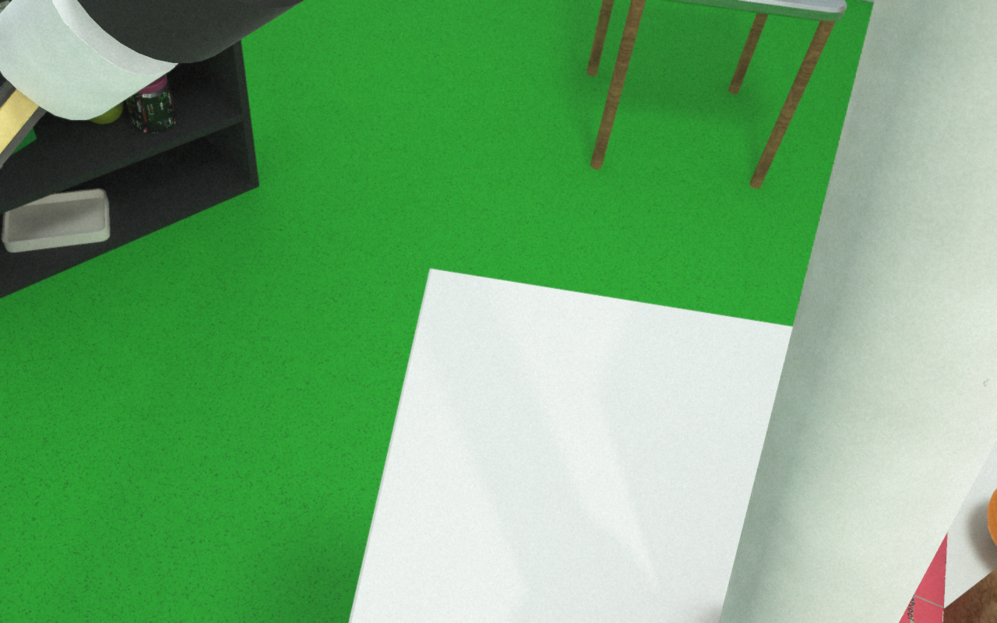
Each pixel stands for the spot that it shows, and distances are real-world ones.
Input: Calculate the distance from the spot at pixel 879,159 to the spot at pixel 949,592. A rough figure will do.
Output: approximately 584 millimeters
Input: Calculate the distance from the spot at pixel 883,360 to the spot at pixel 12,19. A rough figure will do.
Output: approximately 302 millimeters
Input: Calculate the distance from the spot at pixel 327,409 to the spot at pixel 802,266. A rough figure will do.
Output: approximately 1056 millimeters
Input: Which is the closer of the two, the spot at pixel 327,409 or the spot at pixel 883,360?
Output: the spot at pixel 883,360
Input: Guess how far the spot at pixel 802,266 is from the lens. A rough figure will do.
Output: approximately 1845 millimeters
